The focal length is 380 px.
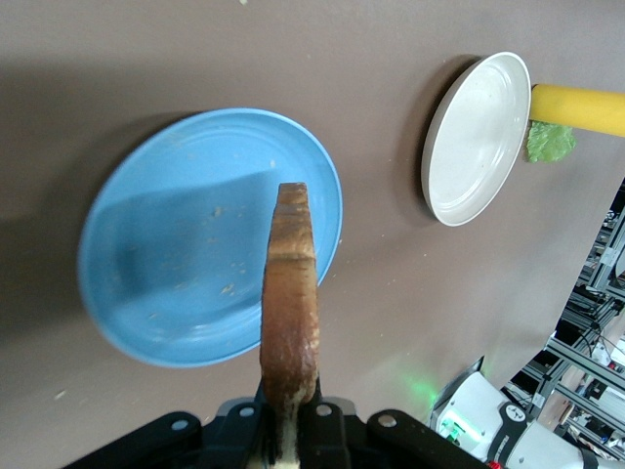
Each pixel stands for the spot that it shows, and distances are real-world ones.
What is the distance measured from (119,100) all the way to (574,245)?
1153 millimetres

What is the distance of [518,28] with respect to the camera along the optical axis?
1.405 feet

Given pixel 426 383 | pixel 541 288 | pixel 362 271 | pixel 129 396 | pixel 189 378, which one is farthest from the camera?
pixel 541 288

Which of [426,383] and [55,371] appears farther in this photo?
[426,383]

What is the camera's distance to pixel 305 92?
28.5 centimetres

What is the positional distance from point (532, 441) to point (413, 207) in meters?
0.578

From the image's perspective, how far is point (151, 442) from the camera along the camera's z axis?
10.1cm

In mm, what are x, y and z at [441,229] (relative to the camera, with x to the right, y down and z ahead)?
(168, -13, 504)

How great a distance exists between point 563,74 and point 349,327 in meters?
0.484

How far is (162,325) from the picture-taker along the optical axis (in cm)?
27.0

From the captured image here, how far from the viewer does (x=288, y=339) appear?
10.8 centimetres

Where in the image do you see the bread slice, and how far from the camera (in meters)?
(290, 321), 0.110 meters

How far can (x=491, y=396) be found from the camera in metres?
0.788

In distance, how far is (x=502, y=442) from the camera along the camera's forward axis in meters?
0.727

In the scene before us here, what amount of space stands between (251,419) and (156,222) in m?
0.166

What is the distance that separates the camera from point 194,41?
8.80 inches

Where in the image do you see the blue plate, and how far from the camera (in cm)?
(176, 264), 26.1 cm

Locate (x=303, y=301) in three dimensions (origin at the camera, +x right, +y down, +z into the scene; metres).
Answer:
(-0.004, 0.019, 0.113)

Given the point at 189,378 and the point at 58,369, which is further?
the point at 189,378
